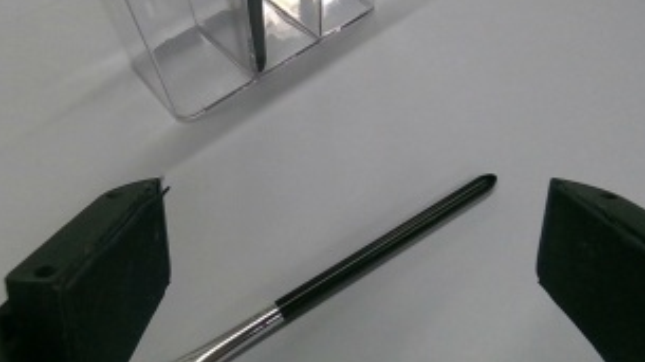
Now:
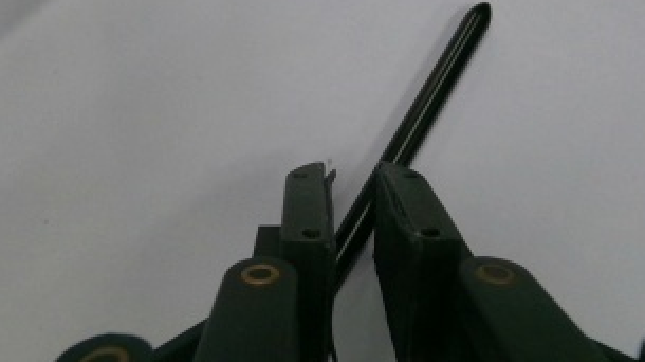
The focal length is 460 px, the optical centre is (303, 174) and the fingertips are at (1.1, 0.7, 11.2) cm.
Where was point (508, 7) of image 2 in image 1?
[512, 178]
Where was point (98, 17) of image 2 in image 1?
[238, 156]
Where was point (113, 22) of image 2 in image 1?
[247, 159]
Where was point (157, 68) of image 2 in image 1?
[272, 190]
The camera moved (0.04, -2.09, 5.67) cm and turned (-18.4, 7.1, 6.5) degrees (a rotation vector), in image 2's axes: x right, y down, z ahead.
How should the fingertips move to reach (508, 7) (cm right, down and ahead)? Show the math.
In image 1: (512, 178)
Lens distortion: small
With the camera's turn undone = (512, 178) rotated by (18.4, -7.1, -6.5) degrees = (447, 8)
Parallax in x = 447 - 508 = -61 px
Pixels from centre = 447 - 303 = 144 px
Depth = (focal length × move right - pixels from centre × move ahead) / parallax = (460 × 0.04 - 144 × 5.67) / (-61) = (18.4 - 816.48) / (-61) = -798.08 / (-61) = 13.1 cm
Right of the camera = (x - centre x) × depth / focal length = (508 - 303) × 13.1 / 460 = 5.8 cm
Down from the camera = (y - centre y) × depth / focal length = (7 - 174) × 13.1 / 460 = -4.8 cm
Offset = (right, down, depth) - fingertips = (5.8, -4.8, 13.1) - (1.1, 0.7, 11.2) = (4.7, -5.5, 1.9) cm
Between the fingers? no
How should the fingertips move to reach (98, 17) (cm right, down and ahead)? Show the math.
In image 1: (238, 156)
Lens distortion: small
With the camera's turn undone = (238, 156) rotated by (18.4, -7.1, -6.5) degrees = (161, 10)
Parallax in x = 161 - 98 = 63 px
Pixels from centre = 161 - 303 = -142 px
Depth = (focal length × move right - pixels from centre × move ahead) / parallax = (460 × 0.04 - (-142) × 5.67) / 63 = (18.4 - (-805.14)) / 63 = 823.54 / 63 = 13.1 cm
Right of the camera = (x - centre x) × depth / focal length = (98 - 303) × 13.1 / 460 = -5.8 cm
Down from the camera = (y - centre y) × depth / focal length = (17 - 174) × 13.1 / 460 = -4.5 cm
Offset = (right, down, depth) - fingertips = (-5.8, -4.5, 13.1) - (1.1, 0.7, 11.2) = (-6.9, -5.2, 1.9) cm
Between the fingers? no
